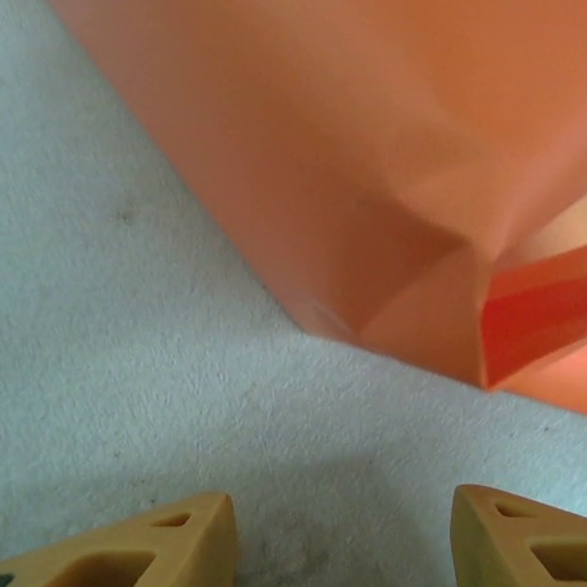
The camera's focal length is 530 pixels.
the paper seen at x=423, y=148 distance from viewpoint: 4.2cm
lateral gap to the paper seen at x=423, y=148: 0.7cm to the right
